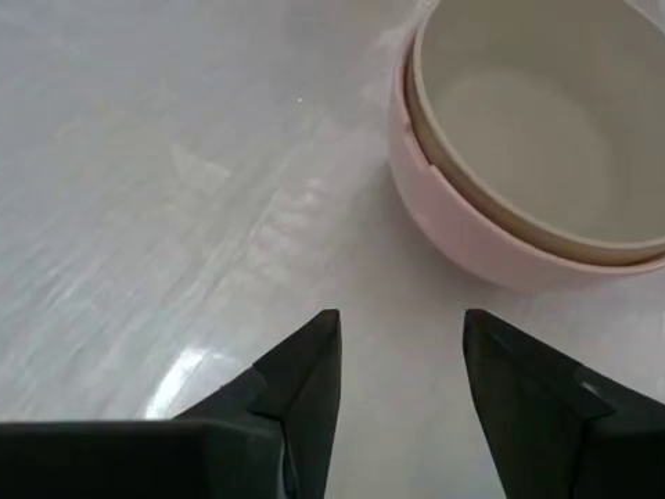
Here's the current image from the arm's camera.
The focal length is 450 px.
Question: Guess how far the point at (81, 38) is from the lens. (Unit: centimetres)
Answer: 31.4cm

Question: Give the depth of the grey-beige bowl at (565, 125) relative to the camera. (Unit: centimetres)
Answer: 27.9cm

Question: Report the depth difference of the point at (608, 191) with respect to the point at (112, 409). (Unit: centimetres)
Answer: 4.2cm

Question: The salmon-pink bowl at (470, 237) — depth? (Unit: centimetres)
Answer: 21.5cm

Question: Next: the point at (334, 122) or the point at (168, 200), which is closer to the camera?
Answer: The point at (168, 200)

